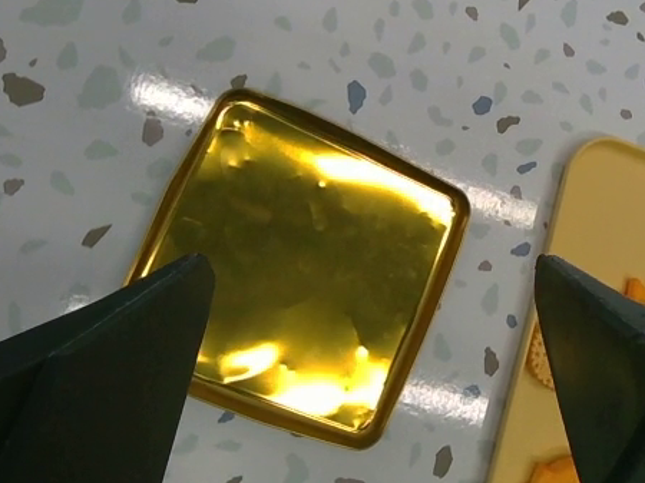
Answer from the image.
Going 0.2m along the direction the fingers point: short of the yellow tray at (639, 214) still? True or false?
false

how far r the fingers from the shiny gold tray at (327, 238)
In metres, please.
0.207m

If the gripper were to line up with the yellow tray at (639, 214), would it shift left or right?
right

